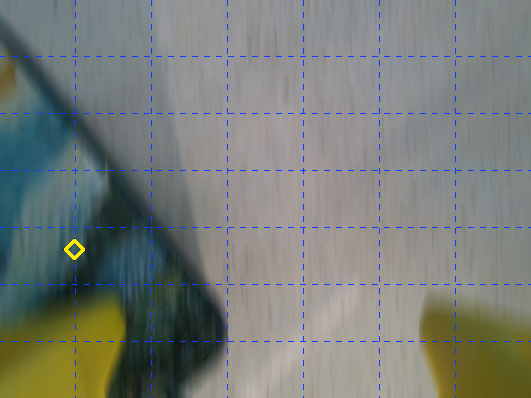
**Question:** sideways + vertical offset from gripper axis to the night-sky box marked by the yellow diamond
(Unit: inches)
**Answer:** left: 2.2 inches and up: 0.7 inches

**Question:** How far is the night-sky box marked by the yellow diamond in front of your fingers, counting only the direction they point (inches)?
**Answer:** about 0.3 inches

